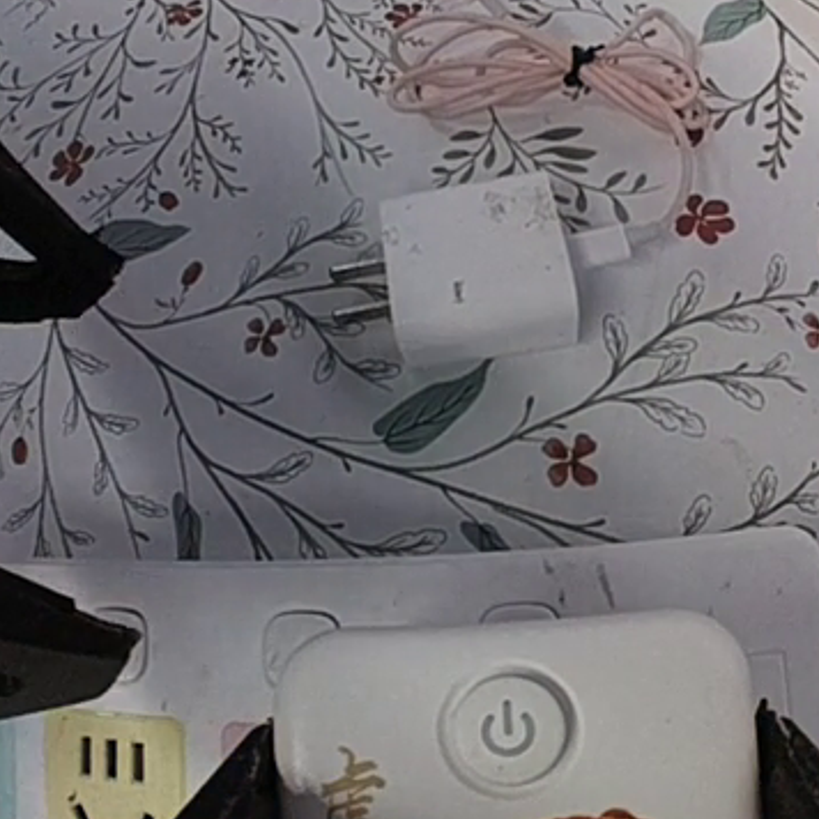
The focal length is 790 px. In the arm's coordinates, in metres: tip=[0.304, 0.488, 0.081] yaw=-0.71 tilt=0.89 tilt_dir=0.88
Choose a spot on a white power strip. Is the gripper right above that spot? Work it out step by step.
White power strip: at (224, 624)
Going straight down, the gripper lands at: (526, 766)
Gap right in the image ≈ -0.060 m
Gap up in the image ≈ 0.024 m
Image right, in the arm's axes = (cos(yaw), sin(yaw)) = (cos(-0.71), sin(-0.71)) = (0.758, -0.652)
Image up, in the arm's axes = (-sin(yaw), cos(yaw)) = (0.652, 0.758)
Move = gap right × image right + gap up × image up = -0.060 × (0.758, -0.652) + 0.024 × (0.652, 0.758) = (-0.030, 0.057) m
New position = tip + move = (0.304, 0.488) + (-0.030, 0.057) = (0.274, 0.545) m
Distance to move = √((-0.030)² + 0.057²) = 0.064 m
Lined up (within 0.02 m)? 0.064 ≥ 0.02, so no
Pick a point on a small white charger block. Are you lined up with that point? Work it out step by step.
Small white charger block: at (479, 272)
Going straight down, the gripper lands at: (526, 766)
Gap right in the image ≈ -0.010 m
Gap up in the image ≈ 0.102 m
Image right, in the arm's axes = (cos(yaw), sin(yaw)) = (cos(-0.71), sin(-0.71)) = (0.758, -0.652)
Image up, in the arm's axes = (-sin(yaw), cos(yaw)) = (0.652, 0.758)
Move = gap right × image right + gap up × image up = -0.010 × (0.758, -0.652) + 0.102 × (0.652, 0.758) = (0.059, 0.084) m
New position = tip + move = (0.304, 0.488) + (0.059, 0.084) = (0.363, 0.572) m
Distance to move = √(0.059² + 0.084²) = 0.103 m
Lined up (within 0.02 m)? 0.103 ≥ 0.02, so no
